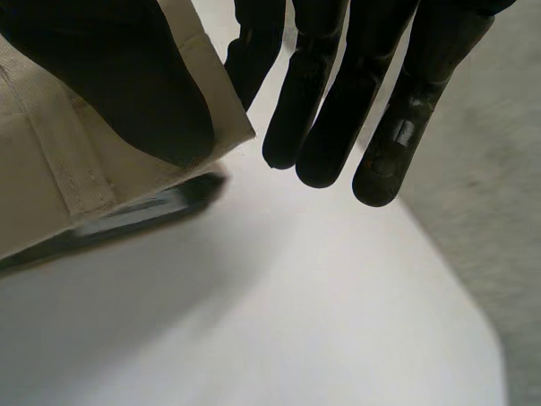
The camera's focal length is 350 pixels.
Give me the direct distance from pixel [146, 324] to pixel [25, 341]. Measure in cm.
5.4

how far away is pixel [161, 355] from the camera in this shot
Measure in cm.
18.1

Find which of pixel [25, 341] and pixel [165, 377] lies farther from the camera.
pixel [165, 377]

Pick the farther one: pixel [146, 324] or pixel [401, 371].
pixel [401, 371]

